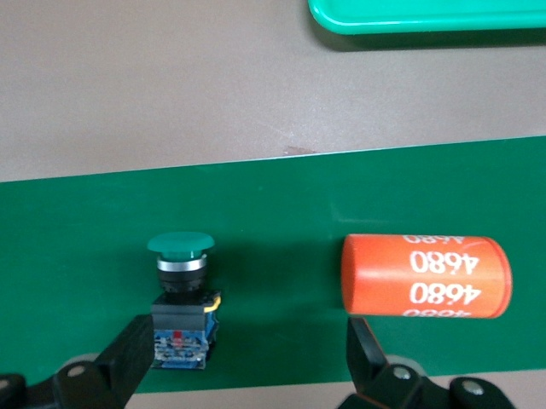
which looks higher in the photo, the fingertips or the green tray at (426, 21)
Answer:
the green tray at (426, 21)
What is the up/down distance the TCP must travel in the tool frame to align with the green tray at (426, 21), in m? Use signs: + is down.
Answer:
-0.19
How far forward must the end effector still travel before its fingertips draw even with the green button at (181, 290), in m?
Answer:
0.03
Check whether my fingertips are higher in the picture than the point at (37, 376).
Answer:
yes
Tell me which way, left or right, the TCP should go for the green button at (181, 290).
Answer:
left
